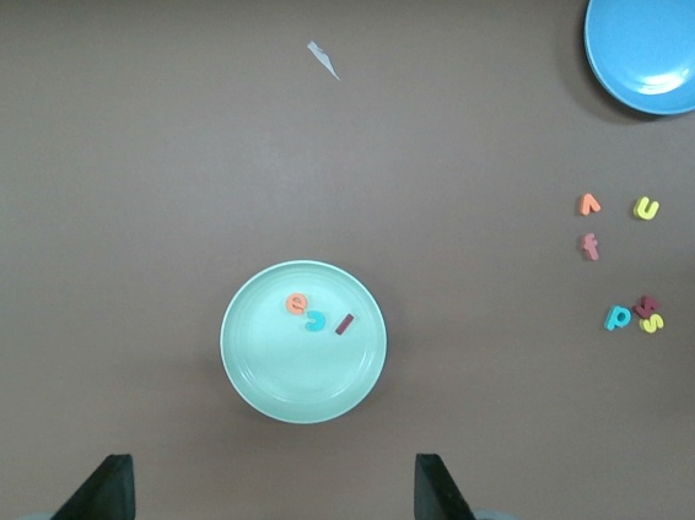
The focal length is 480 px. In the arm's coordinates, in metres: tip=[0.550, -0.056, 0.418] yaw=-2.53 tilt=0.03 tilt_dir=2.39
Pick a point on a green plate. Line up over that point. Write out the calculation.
Green plate: pixel (278, 366)
Where the gripper would land: (295, 295)
Gap right in the picture ≈ -0.023 m
Gap up in the picture ≈ -0.087 m
Picture right, in the arm's axes = (cos(yaw), sin(yaw)) = (cos(-2.53), sin(-2.53)) = (-0.819, -0.574)
Picture up, in the arm's axes = (-sin(yaw), cos(yaw)) = (0.574, -0.819)
Move = gap right × picture right + gap up × picture up = -0.023 × (-0.819, -0.574) + (-0.087) × (0.574, -0.819) = (-0.031, 0.084) m
New position = tip + move = (0.550, -0.056) + (-0.031, 0.084) = (0.519, 0.028) m
Distance to move = √((-0.031)² + 0.084²) = 0.090 m
Lined up already (within 0.02 m)? 0.090 ≥ 0.02, so no
